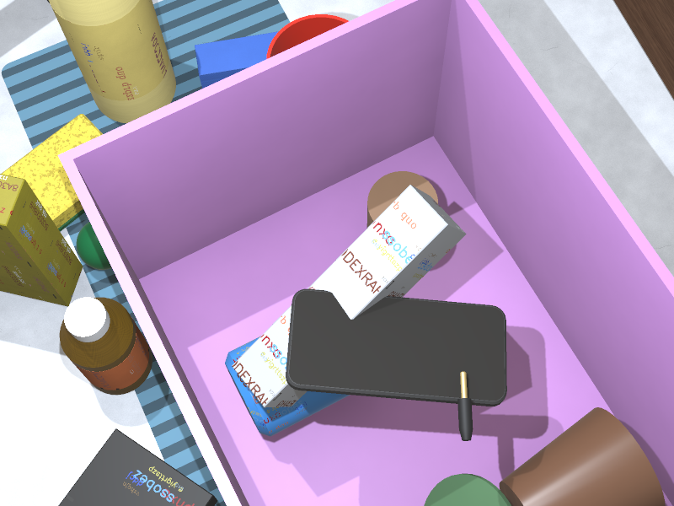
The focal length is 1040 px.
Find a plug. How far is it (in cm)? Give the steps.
Location: (465, 411)
Endpoints: (463, 372), (466, 440)
Size in pixels = √((466 − 463)² + (440 − 372)²) = 68 px
Actual size ≈ 4.4 cm
Depth = focal length × actual size ÷ size in pixels = 1040 × 4.4 ÷ 68 = 67.3 cm
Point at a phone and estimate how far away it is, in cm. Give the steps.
Location: (398, 349)
Endpoints: (289, 338), (506, 356)
Size in pixels = √((506 − 289)² + (356 − 338)²) = 218 px
Actual size ≈ 14.5 cm
Depth = focal length × actual size ÷ size in pixels = 1040 × 14.5 ÷ 218 = 69.2 cm
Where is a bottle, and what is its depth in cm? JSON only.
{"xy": [105, 345], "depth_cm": 76.0}
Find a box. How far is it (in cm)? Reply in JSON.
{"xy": [359, 282], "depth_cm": 69.8}
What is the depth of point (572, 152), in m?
0.67
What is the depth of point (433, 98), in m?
0.86
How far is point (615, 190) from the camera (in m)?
0.90
